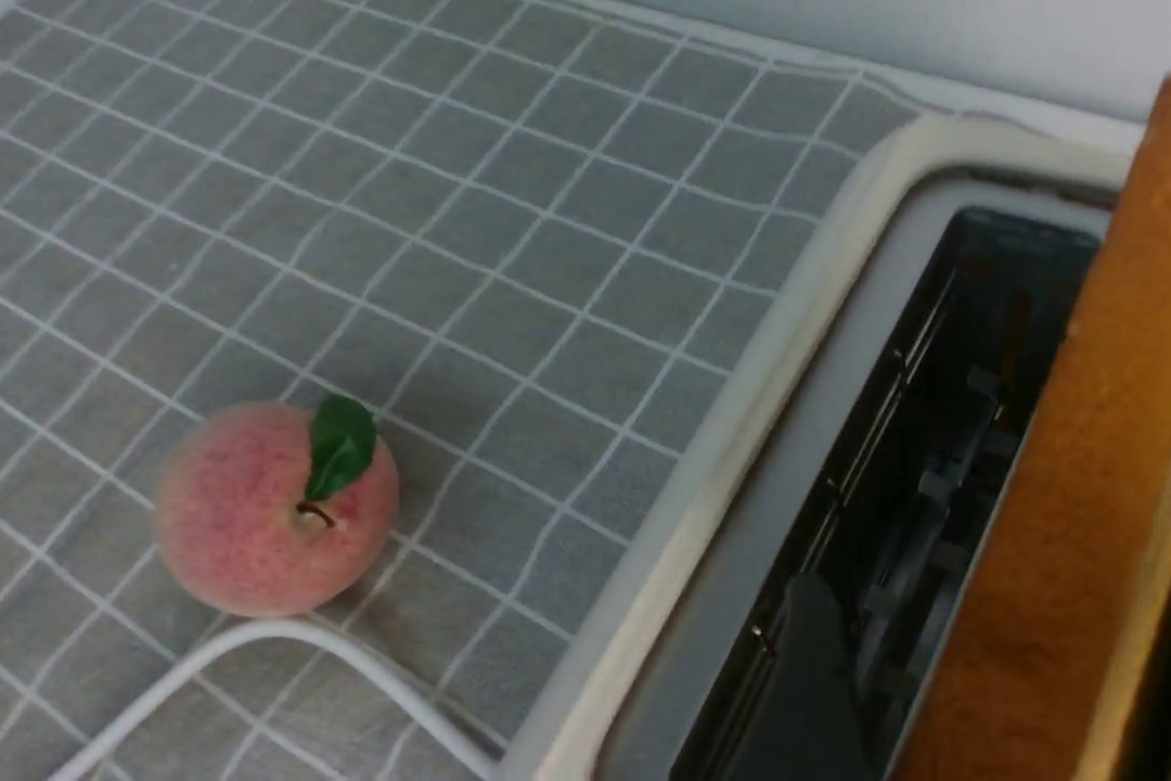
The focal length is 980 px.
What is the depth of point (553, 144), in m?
0.468
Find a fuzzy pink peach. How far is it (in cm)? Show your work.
Pixel: (254, 554)
Edges: (232, 612), (310, 414)
Size in the image = sqrt((310 - 232)**2 + (612 - 414)**2) = 213 px
Real size ~ 7.1 cm
Depth = focal length * real size / size in the image = 980 * 7.1 / 213 = 32.7 cm
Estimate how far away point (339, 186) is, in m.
0.486
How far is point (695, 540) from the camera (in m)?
0.168
